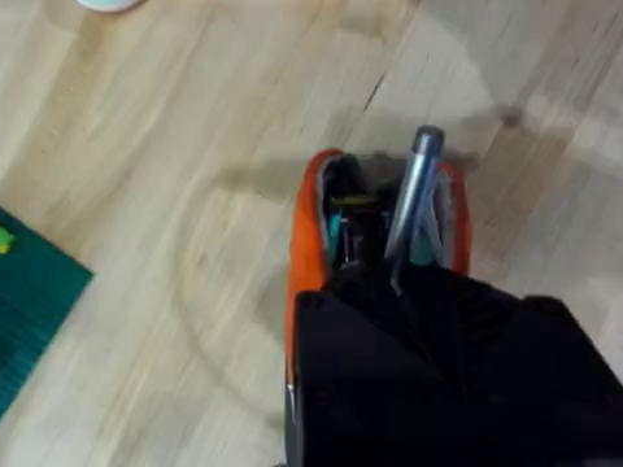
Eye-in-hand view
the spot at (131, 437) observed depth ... 35.3 centimeters
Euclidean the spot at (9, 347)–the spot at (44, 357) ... 2.9 centimeters
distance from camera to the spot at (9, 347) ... 35.7 centimeters
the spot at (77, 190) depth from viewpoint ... 35.9 centimeters
